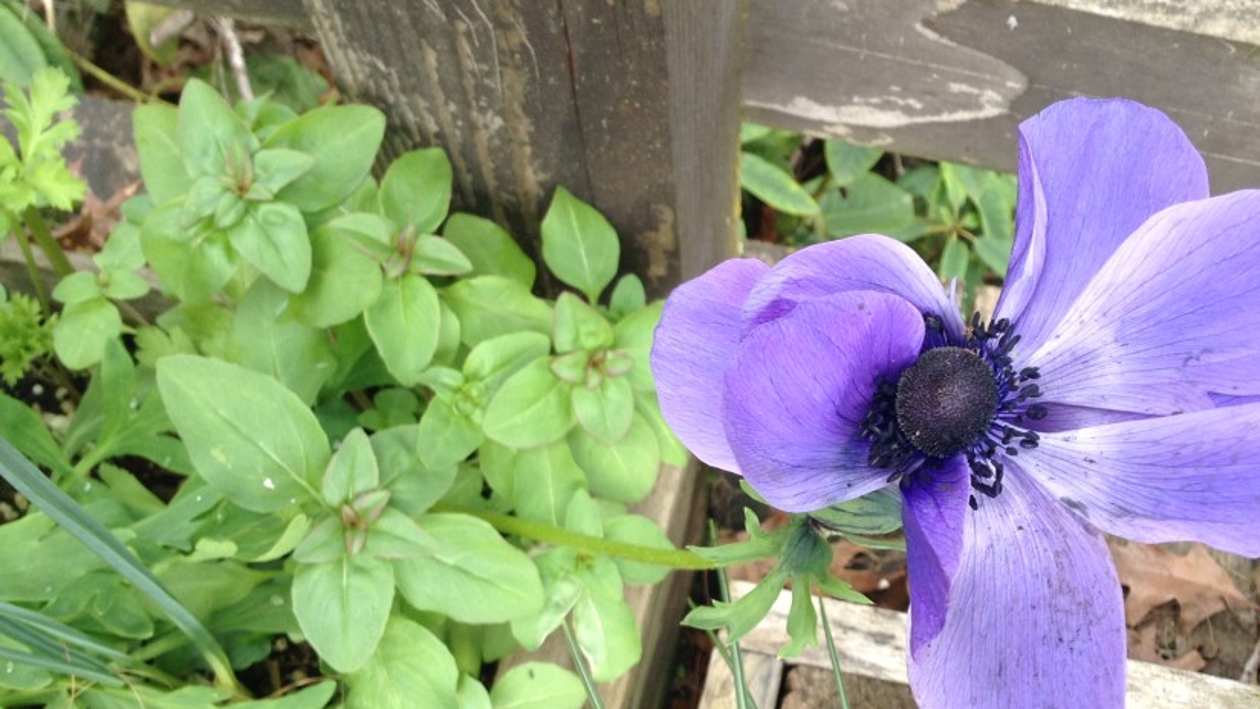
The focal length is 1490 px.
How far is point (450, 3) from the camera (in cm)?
22.7
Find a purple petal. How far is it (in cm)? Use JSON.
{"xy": [1213, 306], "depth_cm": 16.5}
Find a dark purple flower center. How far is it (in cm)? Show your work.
Pixel: (956, 407)
Endpoints: (870, 457), (1035, 369)
Apparent size = sqrt((1035 - 870)^2 + (457 - 369)^2) = 187 px
Physical size: about 2.1 cm
Distance from the camera = focal length * physical size / apparent size = 1490 * 2.1 / 187 = 16.7 cm
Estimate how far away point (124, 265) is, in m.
0.266
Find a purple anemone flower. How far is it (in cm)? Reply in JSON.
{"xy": [1040, 414], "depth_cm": 18.1}
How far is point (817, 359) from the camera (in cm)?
15.8
